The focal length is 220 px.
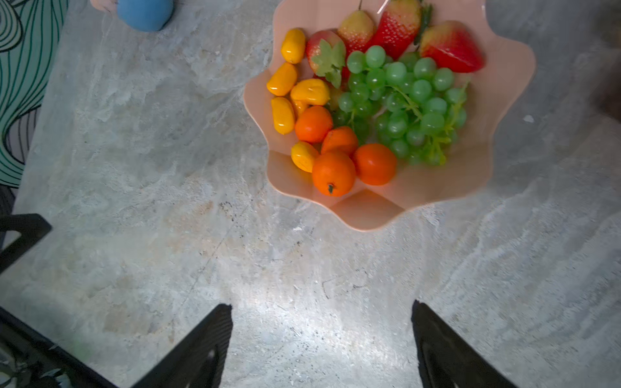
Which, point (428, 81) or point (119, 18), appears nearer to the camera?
point (428, 81)

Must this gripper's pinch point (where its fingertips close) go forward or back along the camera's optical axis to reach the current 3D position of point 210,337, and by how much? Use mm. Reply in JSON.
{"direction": "back", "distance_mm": 22}

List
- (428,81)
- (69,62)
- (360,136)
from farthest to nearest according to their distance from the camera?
(69,62) → (360,136) → (428,81)

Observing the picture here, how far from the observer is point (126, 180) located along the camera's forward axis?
1.165ft

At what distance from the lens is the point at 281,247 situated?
27.8cm

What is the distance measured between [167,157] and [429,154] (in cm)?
36.4

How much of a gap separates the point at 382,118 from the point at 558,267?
214mm

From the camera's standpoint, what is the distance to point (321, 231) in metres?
0.267

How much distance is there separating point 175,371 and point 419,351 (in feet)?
0.293

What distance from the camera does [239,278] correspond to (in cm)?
28.9

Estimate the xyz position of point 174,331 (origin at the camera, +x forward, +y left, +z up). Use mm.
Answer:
(307, 205, -185)

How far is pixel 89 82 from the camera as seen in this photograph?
1.309ft

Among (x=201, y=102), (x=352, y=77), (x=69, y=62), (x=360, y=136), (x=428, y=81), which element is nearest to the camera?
(x=428, y=81)

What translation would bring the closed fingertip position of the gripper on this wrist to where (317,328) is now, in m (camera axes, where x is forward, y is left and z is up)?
(0.164, 0.002, -0.101)

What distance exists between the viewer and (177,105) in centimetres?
34.3

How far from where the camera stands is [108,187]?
364mm

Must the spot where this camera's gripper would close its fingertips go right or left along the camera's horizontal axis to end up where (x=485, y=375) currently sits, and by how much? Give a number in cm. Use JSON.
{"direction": "right", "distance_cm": 5.1}

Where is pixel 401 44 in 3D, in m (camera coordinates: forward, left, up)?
(0.220, -0.083, 0.138)

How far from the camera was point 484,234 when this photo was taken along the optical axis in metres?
0.224

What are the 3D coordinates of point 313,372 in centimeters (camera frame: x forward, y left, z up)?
(25.4, 0.7, -19.9)

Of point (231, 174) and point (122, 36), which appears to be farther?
point (122, 36)

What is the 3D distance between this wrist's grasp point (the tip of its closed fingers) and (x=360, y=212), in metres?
0.120

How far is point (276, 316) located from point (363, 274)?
0.394 feet

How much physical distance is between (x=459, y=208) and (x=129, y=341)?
1.578 feet

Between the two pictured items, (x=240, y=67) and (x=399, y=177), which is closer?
(x=399, y=177)

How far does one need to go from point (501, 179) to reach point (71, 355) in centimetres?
65.2

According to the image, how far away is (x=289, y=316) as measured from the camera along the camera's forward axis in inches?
10.53
